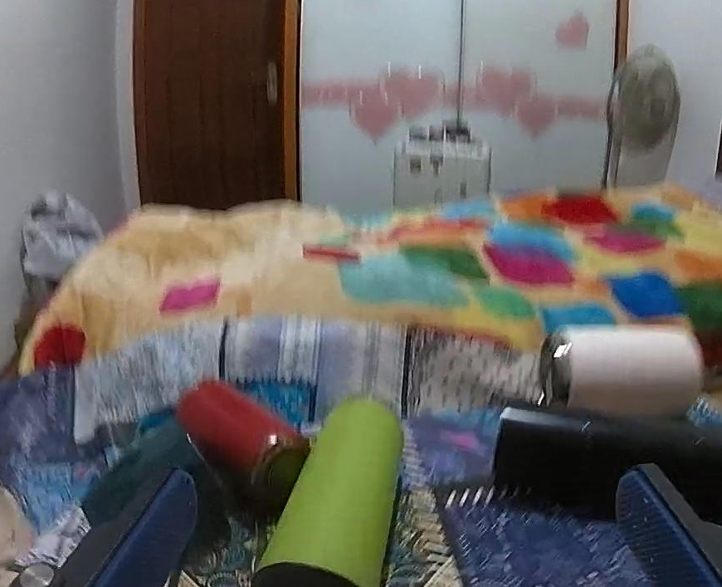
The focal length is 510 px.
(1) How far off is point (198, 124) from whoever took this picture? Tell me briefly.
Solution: The distance from the camera to point (198, 124) is 8.5 feet.
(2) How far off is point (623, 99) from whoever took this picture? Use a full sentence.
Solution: The distance from the camera to point (623, 99) comes out to 5.2 feet.
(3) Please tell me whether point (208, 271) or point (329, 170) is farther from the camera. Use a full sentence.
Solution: Of the pair point (208, 271) and point (329, 170), the one farther out is point (329, 170).
